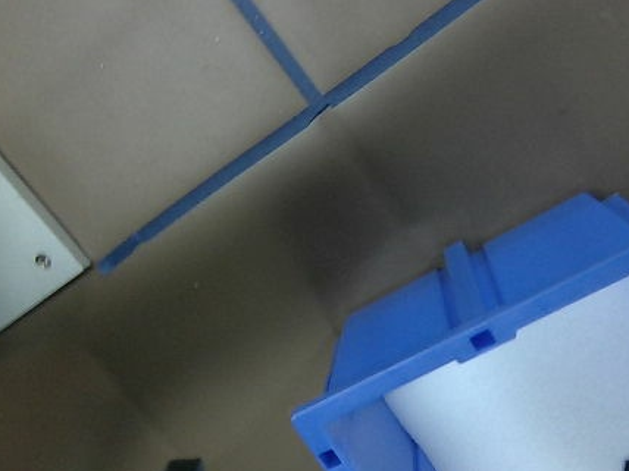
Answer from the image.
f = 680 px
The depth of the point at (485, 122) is 41.5 cm.
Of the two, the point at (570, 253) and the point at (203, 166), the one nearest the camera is the point at (570, 253).
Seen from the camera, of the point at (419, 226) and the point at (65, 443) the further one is the point at (65, 443).
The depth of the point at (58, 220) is 46.7 cm.
